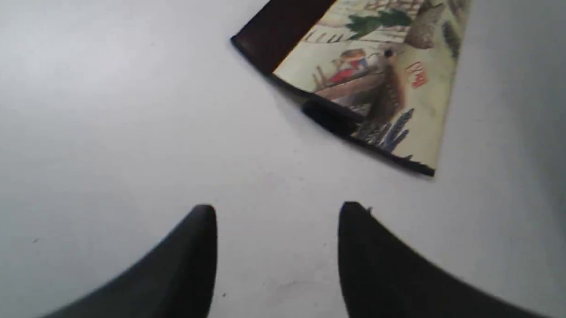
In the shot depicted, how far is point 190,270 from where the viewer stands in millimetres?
87

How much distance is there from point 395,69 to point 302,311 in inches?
6.06

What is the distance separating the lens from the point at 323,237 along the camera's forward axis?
24.8 cm

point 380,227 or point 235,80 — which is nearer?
point 380,227

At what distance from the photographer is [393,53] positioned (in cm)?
22.8

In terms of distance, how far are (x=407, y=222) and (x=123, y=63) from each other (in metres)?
0.190

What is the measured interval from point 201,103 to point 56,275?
11.0 centimetres

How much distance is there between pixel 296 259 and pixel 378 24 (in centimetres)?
14.1

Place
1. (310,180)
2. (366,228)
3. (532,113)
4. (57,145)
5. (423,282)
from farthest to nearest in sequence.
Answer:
(532,113) → (310,180) → (57,145) → (366,228) → (423,282)

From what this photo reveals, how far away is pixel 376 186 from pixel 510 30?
150mm

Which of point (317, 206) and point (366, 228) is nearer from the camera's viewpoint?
point (366, 228)

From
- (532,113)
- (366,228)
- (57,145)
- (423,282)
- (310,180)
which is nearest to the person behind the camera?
(423,282)

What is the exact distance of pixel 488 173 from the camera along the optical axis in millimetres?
285

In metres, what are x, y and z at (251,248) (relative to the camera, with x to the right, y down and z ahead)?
(-0.017, 0.049, 0.234)

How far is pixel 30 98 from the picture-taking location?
0.204 m

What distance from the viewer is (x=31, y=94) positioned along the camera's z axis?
204 millimetres

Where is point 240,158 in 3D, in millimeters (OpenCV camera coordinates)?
(-24, 0, 233)

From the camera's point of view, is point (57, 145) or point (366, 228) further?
point (57, 145)

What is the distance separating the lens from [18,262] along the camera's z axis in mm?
200

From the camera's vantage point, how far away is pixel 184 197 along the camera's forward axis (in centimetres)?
22.2

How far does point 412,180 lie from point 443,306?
20.7cm

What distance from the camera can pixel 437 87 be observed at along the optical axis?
0.268 meters

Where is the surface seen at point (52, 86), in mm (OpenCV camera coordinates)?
(-115, -36, 206)
